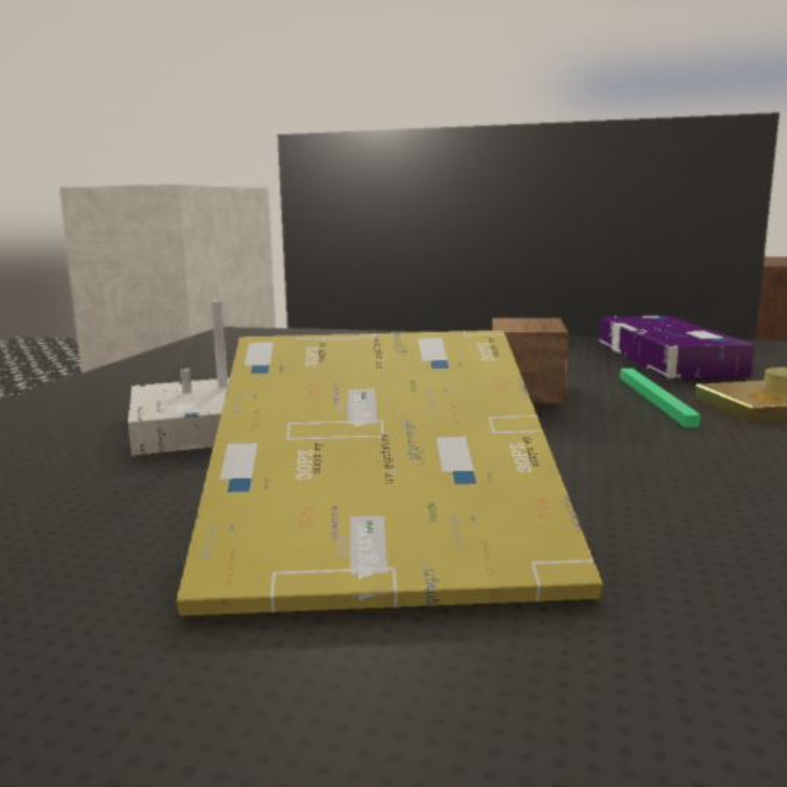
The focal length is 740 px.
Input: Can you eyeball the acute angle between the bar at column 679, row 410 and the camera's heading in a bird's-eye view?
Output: 0°
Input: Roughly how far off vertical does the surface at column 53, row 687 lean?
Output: 90°
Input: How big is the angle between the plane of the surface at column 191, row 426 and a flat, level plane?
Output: 90°
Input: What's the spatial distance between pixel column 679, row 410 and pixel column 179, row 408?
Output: 321 mm
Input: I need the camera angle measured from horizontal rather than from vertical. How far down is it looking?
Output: 14°
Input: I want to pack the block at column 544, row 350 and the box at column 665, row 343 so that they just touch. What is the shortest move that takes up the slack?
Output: 89 mm
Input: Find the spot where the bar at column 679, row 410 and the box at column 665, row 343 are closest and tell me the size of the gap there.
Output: 26 mm
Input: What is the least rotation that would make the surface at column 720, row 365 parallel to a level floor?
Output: 90°
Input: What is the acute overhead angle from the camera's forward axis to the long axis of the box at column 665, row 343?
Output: 4°
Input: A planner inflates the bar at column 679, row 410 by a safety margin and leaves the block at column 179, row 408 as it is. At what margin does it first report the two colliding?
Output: 263 mm
